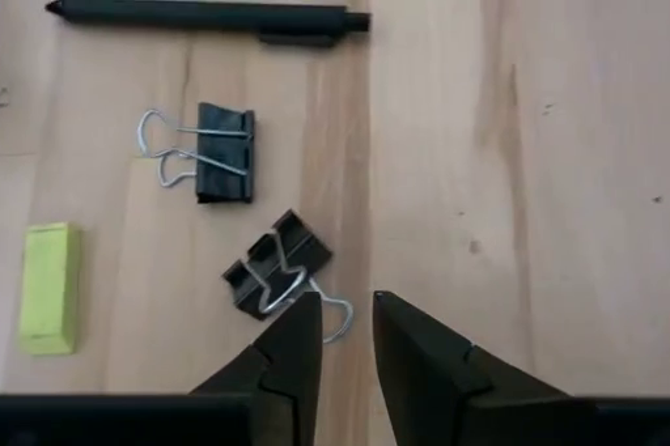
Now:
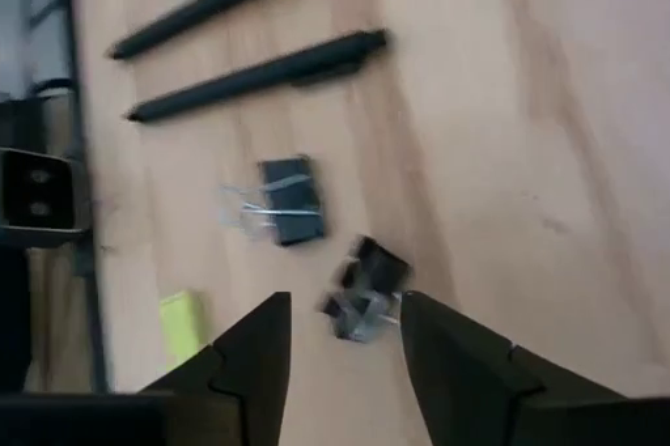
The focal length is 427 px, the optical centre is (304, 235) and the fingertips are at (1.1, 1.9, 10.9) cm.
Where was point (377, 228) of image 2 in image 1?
[307, 208]
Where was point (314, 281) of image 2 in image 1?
[227, 248]
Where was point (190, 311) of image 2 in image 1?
[66, 248]
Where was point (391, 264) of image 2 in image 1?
[315, 249]
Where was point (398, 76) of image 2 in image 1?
[368, 65]
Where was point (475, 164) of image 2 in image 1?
[418, 171]
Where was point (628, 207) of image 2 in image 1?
[539, 246]
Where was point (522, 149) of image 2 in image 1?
[464, 170]
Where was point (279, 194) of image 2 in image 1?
[213, 143]
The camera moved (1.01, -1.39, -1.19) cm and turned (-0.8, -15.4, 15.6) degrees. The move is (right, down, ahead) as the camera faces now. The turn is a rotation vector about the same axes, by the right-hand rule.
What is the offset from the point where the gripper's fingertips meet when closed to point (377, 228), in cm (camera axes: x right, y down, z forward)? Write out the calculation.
In image 1: (307, 208)
Lens distortion: small
With the camera's turn undone = (307, 208) rotated by (0.8, 15.4, -15.6) degrees = (415, 185)
Disparity in y = 185 - 228 = -43 px
Pixels from centre = 185 - 235 = -50 px
Depth = (focal length · move down - pixels from centre · move ahead) / disparity = (427 · (-1.39) - (-50) · (-1.19)) / (-43) = (-593.53 - 59.5) / (-43) = -653.03 / (-43) = 15.2 cm
Right of the camera = (x - centre x) · depth / focal length = (377 - 304) · 15.2 / 427 = 2.6 cm
Down from the camera = (y - centre y) · depth / focal length = (228 - 235) · 15.2 / 427 = -0.2 cm
From the fingertips = (right, down, depth) - fingertips = (2.6, -0.2, 15.2) - (1.1, 1.9, 10.9) = (1.5, -2.1, 4.3) cm
Would the fingertips close on that exact spot? no
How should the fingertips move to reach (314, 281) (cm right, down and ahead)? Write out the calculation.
In image 1: (227, 248)
Lens distortion: small
With the camera's turn undone = (227, 248) rotated by (0.8, 15.4, -15.6) degrees = (347, 246)
Disparity in y = 246 - 281 = -35 px
Pixels from centre = 246 - 235 = 11 px
Depth = (focal length · move down - pixels from centre · move ahead) / disparity = (427 · (-1.39) - 11 · (-1.19)) / (-35) = (-593.53 - (-13.09)) / (-35) = -580.44 / (-35) = 16.6 cm
Right of the camera = (x - centre x) · depth / focal length = (314 - 304) · 16.6 / 427 = 0.4 cm
Down from the camera = (y - centre y) · depth / focal length = (281 - 235) · 16.6 / 427 = 1.8 cm
From the fingertips = (right, down, depth) - fingertips = (0.4, 1.8, 16.6) - (1.1, 1.9, 10.9) = (-0.7, -0.1, 5.7) cm
Would the fingertips close on that exact spot? no
